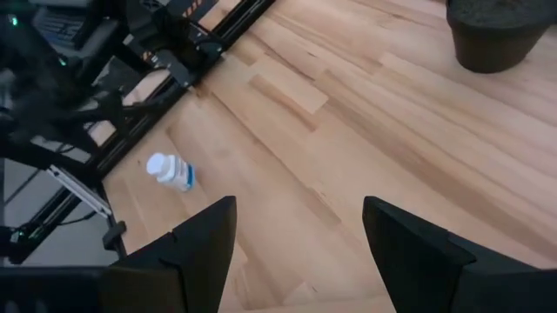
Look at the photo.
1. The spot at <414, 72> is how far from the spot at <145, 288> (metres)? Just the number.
0.478
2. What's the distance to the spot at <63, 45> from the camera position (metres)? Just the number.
0.933
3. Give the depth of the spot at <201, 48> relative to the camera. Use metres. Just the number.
0.651
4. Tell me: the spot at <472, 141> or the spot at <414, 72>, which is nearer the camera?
spot at <472, 141>
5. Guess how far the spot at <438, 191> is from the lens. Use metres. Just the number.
0.352
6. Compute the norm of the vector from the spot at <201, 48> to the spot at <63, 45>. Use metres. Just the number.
0.618
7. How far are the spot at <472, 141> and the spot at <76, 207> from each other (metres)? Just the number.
0.810
